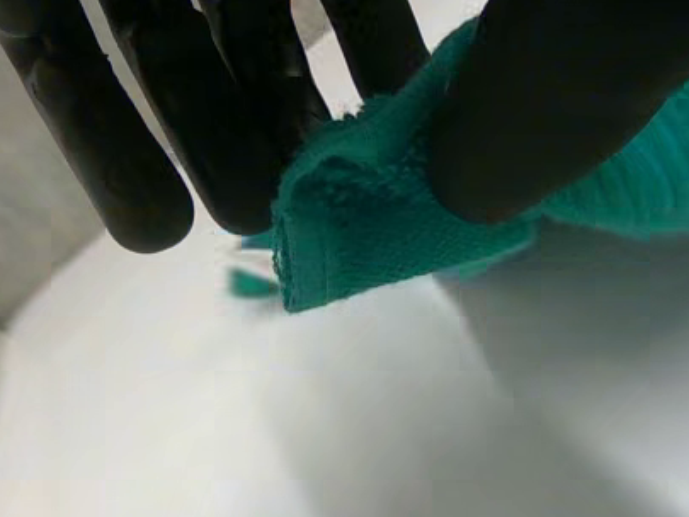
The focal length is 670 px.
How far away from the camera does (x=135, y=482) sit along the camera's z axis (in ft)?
1.19

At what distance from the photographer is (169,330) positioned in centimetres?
46.1

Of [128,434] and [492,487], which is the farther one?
[128,434]

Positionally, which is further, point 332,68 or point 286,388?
point 332,68

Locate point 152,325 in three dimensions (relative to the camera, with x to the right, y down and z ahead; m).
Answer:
(-0.140, 0.049, 0.481)

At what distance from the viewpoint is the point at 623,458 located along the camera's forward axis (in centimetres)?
21.8

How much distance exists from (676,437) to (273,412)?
18.8 cm

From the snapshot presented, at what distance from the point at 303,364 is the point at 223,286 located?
5.23 inches

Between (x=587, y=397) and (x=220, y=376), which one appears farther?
(x=220, y=376)

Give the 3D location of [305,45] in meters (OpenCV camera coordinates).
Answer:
(-0.042, -0.227, 0.702)

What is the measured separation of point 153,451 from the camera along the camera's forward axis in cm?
37.4

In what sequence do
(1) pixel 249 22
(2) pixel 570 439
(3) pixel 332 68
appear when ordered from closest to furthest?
(1) pixel 249 22 < (2) pixel 570 439 < (3) pixel 332 68

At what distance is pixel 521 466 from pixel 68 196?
0.57m

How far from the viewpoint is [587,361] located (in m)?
0.25

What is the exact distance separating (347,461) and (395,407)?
0.100ft

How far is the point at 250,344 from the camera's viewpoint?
391 millimetres

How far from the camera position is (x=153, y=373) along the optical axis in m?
0.43

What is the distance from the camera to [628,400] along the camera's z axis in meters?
0.23

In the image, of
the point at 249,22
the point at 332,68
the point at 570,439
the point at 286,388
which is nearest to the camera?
the point at 249,22

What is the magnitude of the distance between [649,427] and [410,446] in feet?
0.30

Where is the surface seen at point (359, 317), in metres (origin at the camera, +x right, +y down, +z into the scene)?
(0.008, 0.030, 0.346)

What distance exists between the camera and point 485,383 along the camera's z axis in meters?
0.27

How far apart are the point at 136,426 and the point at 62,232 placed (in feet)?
1.14
